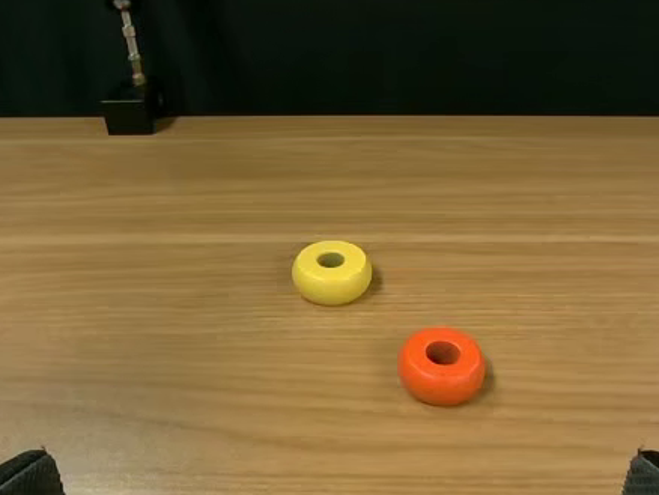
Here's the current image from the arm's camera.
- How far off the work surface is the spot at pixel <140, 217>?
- 0.0 cm
